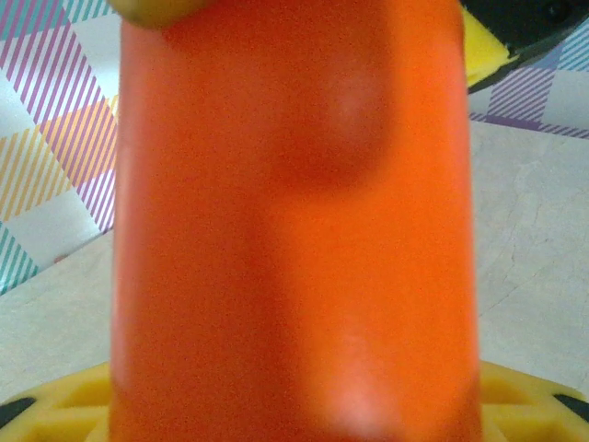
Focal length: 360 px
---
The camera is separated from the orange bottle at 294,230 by 4.8 cm.
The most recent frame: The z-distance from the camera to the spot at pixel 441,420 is 5.0 cm.
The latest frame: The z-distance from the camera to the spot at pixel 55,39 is 41.0 cm.
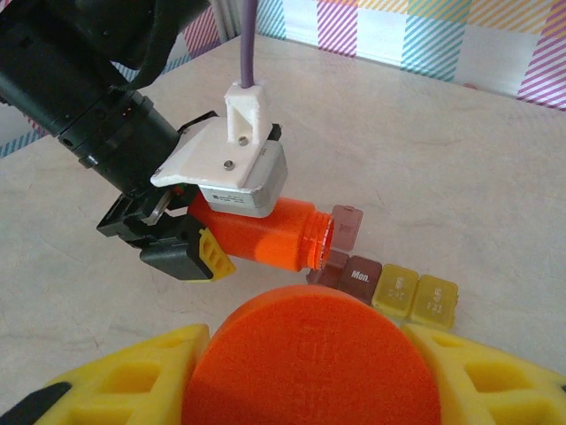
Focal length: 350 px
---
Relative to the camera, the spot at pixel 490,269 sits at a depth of 29.9 cm.
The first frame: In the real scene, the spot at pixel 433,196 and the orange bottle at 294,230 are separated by 2.1 cm, point to point.
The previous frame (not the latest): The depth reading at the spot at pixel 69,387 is 6.5 cm.
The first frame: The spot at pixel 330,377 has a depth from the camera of 4.7 cm.
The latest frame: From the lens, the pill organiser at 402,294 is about 26.9 cm away.
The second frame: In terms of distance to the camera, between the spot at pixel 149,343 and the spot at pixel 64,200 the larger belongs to the spot at pixel 64,200.
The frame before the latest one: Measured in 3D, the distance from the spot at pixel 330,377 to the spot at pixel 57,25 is 51.2 cm.
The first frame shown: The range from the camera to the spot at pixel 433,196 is 5.2 cm.
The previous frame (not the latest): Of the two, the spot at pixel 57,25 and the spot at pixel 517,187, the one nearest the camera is the spot at pixel 57,25.
